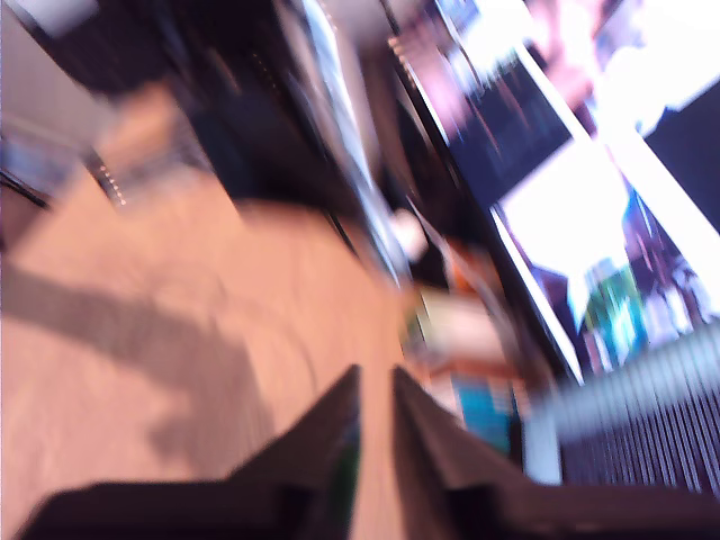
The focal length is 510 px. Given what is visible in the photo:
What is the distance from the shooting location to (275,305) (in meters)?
0.598

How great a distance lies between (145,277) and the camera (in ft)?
1.762

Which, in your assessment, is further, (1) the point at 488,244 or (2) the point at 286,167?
(1) the point at 488,244

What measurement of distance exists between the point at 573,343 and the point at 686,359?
0.390 ft

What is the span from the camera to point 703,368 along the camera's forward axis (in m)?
0.390

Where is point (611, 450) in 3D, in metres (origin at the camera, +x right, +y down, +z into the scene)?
(0.201, 0.149, 0.423)

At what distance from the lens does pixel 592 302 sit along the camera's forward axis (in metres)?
0.497

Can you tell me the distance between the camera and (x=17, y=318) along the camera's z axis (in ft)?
1.483

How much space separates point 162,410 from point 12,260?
0.655 ft

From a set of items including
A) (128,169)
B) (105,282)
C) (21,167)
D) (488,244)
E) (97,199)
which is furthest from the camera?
(21,167)

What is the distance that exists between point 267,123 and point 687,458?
37.5 centimetres

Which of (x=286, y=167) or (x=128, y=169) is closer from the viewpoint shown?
(x=286, y=167)

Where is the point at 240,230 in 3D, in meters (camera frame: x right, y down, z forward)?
(-0.158, -0.050, 0.638)

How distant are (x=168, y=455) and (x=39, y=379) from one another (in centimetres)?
12.4

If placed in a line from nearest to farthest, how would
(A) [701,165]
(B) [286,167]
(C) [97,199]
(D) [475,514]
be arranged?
(D) [475,514]
(B) [286,167]
(A) [701,165]
(C) [97,199]

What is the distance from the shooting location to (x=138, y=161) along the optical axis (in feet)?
0.690

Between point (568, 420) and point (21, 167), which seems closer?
point (568, 420)

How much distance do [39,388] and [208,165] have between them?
33.1 centimetres

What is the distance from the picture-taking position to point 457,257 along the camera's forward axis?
0.766m

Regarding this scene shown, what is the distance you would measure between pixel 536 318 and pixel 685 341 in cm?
18.2

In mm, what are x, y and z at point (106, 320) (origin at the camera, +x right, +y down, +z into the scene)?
(-248, 48, 491)

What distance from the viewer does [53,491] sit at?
392mm

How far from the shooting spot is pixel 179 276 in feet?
1.830
